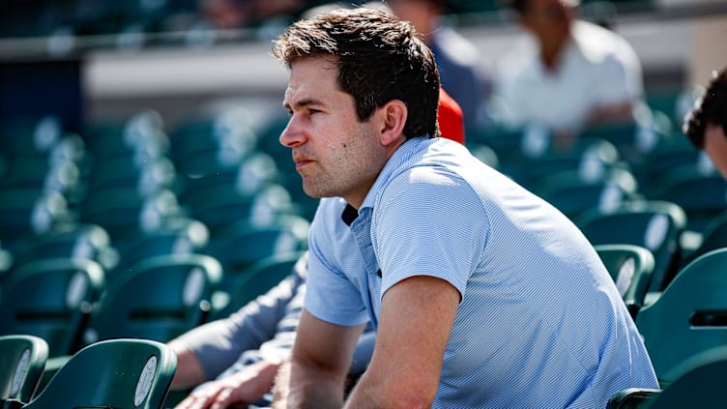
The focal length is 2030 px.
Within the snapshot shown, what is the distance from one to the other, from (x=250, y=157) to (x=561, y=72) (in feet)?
9.35

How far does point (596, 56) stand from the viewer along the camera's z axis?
41.6 feet

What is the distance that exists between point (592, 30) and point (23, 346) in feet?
28.5

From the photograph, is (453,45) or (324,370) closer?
(324,370)

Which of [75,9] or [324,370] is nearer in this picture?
[324,370]

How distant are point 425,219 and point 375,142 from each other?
548 millimetres

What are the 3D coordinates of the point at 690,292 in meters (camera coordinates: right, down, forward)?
(0.76, 0.20, 4.69)

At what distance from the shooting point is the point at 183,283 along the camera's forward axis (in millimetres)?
7086

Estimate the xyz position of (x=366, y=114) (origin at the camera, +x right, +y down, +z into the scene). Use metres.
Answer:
(0.01, -0.18, 4.05)

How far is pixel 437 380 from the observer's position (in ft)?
11.6

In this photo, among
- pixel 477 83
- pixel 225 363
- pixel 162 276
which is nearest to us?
pixel 225 363

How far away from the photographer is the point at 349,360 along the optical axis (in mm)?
4828

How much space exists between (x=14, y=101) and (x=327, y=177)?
1631 cm

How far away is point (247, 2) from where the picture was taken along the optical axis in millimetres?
20766

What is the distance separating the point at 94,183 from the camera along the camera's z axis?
48.8ft

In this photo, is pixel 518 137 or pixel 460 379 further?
pixel 518 137

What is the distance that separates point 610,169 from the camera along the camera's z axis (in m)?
10.7

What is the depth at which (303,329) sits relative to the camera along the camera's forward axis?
4762 mm

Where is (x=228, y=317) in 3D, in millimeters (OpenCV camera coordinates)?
(-439, 368, 6605)

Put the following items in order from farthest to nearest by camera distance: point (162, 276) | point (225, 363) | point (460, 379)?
1. point (162, 276)
2. point (225, 363)
3. point (460, 379)

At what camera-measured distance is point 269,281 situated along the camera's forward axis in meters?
6.85

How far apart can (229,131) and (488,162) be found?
6.07 metres

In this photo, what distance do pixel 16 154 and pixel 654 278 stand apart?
38.5ft
